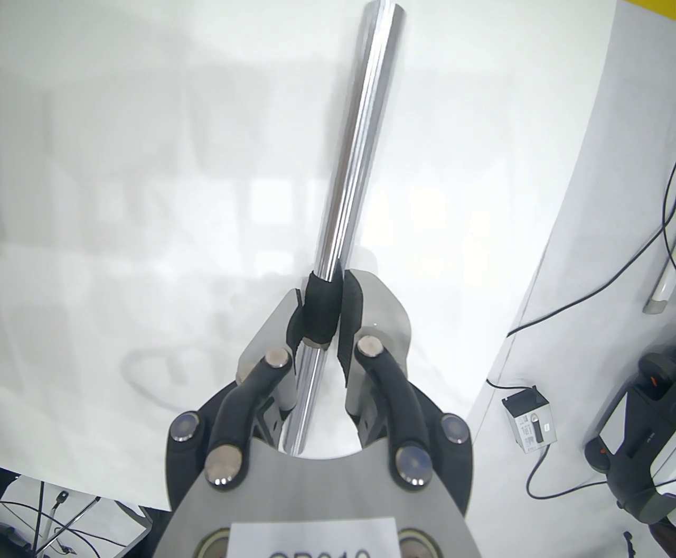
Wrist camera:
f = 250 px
(1) ok so point (546,495) and point (123,234), which one is further away from the camera in this shot
Answer in a sentence.
Solution: In this photo, of point (546,495) and point (123,234), the more distant one is point (546,495).
(2) Determine whether the small power adapter at (528,421) is positioned at a distance of less than 24 inches from the camera. Answer yes or no.
Solution: No.
(3) From the camera's viewpoint, is point (272,58) closer in than point (482,238)? Answer yes or no.
Solution: Yes.
(4) How far is point (274,46) from where the picture was taken (inches)? Answer in a sentence.
Solution: The distance from the camera to point (274,46) is 4.4 inches.
(5) distance from camera to point (162,320) (inches)? Answer in a sentence.
Solution: Point (162,320) sits 6.2 inches from the camera.
(6) Between point (162,320) and the small power adapter at (528,421), what's the distance (inches)? Answer in a sentence.
Solution: As the crow flies, point (162,320) to the small power adapter at (528,421) is 45.1 inches.
